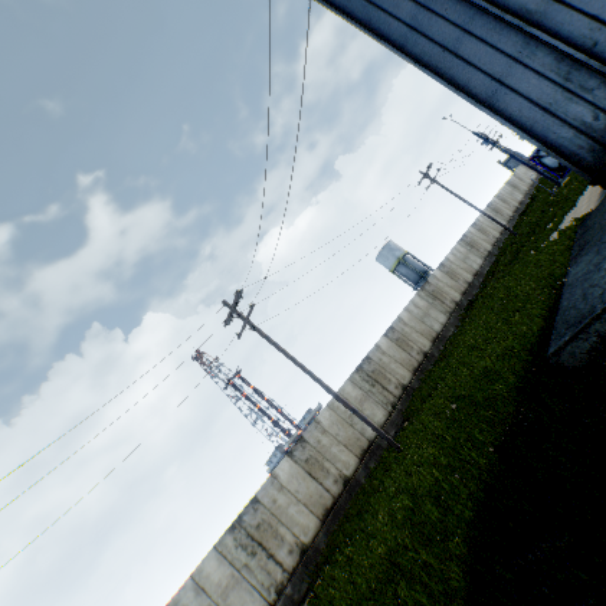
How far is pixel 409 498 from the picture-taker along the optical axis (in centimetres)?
1289

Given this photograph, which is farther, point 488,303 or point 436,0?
point 488,303

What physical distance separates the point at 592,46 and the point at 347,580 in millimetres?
12961

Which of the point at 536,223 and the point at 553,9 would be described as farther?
the point at 536,223

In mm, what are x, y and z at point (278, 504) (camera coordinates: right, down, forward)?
(-1007, 8257, 19974)

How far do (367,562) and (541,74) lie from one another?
11.4 m

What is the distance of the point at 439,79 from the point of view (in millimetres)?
8642

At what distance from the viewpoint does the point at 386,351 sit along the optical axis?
2860 centimetres

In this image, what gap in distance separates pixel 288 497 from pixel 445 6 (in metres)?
18.6

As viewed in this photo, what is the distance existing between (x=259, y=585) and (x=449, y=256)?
2974 centimetres

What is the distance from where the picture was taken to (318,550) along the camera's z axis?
63.4 feet

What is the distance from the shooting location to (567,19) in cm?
706

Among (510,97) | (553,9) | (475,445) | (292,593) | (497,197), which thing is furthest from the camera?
(497,197)

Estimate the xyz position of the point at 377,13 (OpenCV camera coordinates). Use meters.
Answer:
(1.58, -6.12, 9.19)

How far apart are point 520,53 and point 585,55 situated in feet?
3.36

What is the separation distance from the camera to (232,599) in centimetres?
1716

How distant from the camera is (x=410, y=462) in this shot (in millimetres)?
14686

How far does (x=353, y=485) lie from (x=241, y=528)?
219 inches

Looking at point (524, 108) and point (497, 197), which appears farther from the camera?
point (497, 197)

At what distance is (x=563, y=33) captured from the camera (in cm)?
716

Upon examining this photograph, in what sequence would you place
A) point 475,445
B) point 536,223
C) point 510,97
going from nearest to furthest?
point 510,97 → point 475,445 → point 536,223

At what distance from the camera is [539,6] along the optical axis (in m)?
7.26

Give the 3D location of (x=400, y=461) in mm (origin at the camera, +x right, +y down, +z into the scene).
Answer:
(3614, 5742, 17580)
